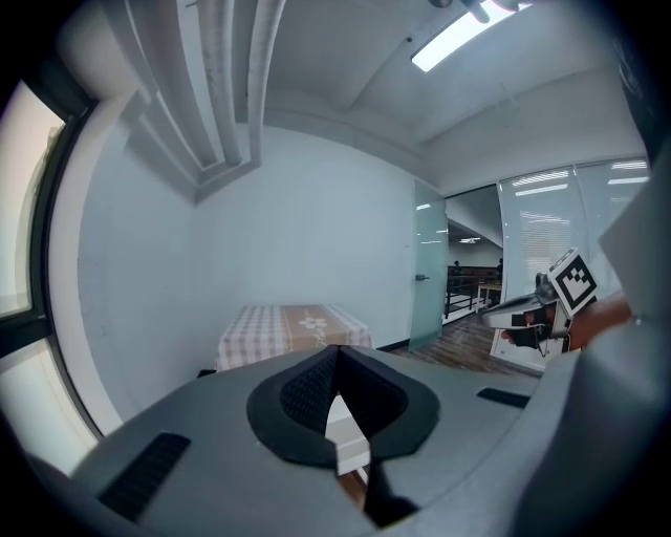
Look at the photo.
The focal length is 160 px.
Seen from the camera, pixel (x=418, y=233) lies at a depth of 1.981 m.
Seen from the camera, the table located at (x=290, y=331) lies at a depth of 0.783 m.
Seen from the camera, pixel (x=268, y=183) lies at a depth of 1.253 m.
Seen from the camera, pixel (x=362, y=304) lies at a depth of 1.665 m.
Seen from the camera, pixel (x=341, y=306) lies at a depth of 1.562 m.
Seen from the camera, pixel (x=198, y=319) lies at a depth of 1.036 m.
